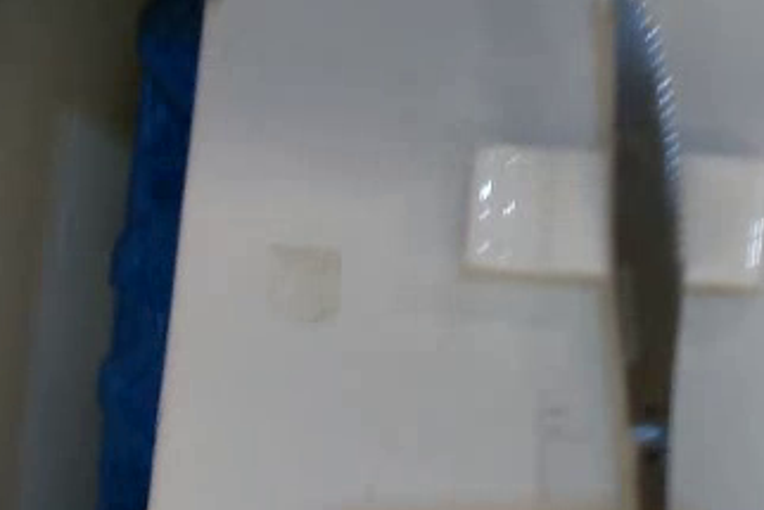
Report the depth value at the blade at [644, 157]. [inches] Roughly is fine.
14
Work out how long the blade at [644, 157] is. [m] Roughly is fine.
0.11
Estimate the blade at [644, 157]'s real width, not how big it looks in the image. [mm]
16
